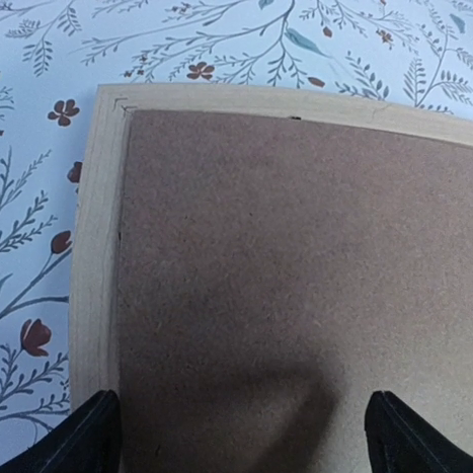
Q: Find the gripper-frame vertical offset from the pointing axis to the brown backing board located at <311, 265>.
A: 1 inch up
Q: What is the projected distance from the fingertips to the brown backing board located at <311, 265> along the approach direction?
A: 2 inches
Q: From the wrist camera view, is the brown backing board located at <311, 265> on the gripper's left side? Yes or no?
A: No
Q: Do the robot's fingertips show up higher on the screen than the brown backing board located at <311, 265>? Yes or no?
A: No
